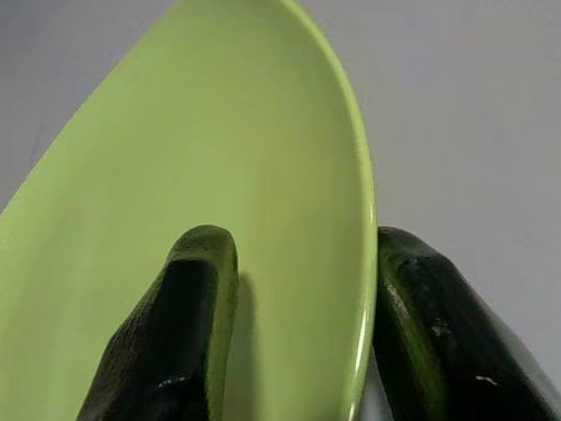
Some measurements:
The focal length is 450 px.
- distance from camera to the surface at <31, 286>: 20.3 cm
- distance from camera to the surface at <373, 324>: 7.5 cm
- distance from camera to the surface at <543, 134>: 11.6 cm
- distance from camera to the surface at <523, 201>: 11.0 cm
- distance from camera to the surface at <471, 219>: 11.2 cm
- distance from camera to the surface at <145, 40>: 20.3 cm
- depth reading for the surface at <455, 121>: 12.7 cm
- est. distance the surface at <455, 121> to the surface at <145, 40>: 14.3 cm
